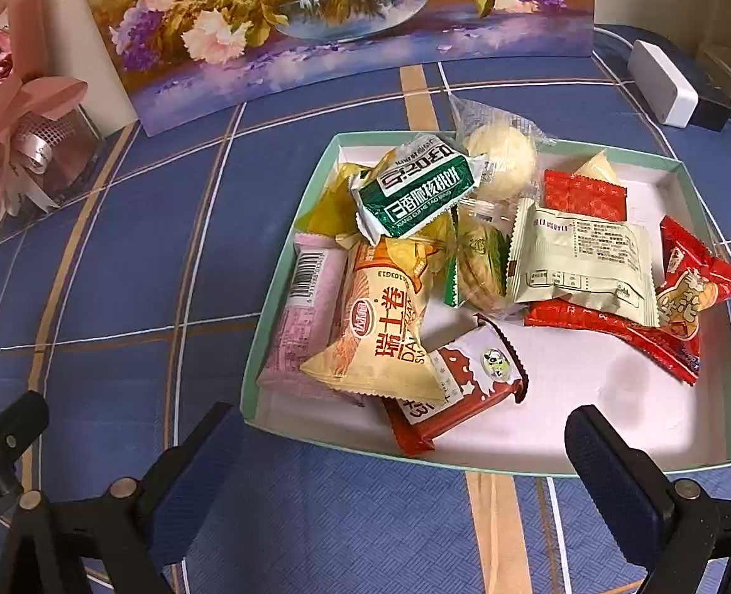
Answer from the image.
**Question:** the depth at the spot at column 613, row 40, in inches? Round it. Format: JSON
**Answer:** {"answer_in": 14}

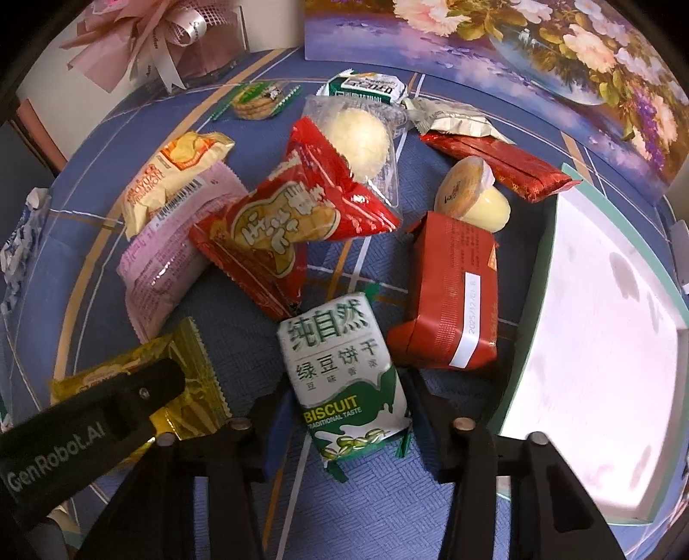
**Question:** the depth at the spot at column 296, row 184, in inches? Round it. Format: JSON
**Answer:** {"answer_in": 4}

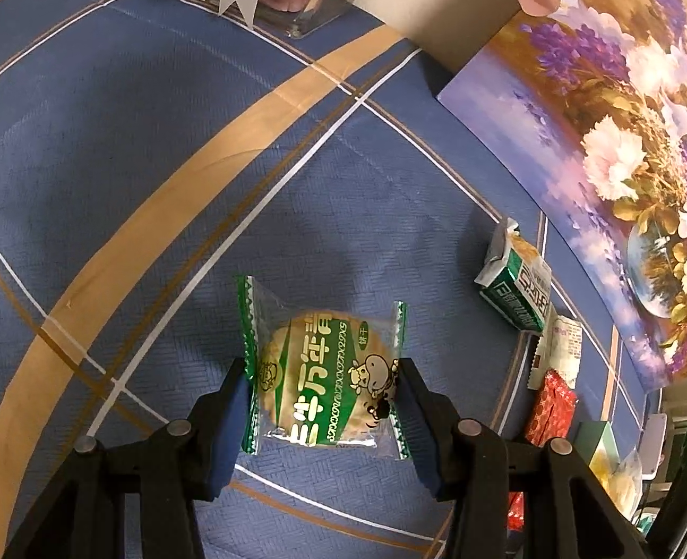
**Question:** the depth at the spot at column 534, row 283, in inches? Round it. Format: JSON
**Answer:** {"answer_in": 8}

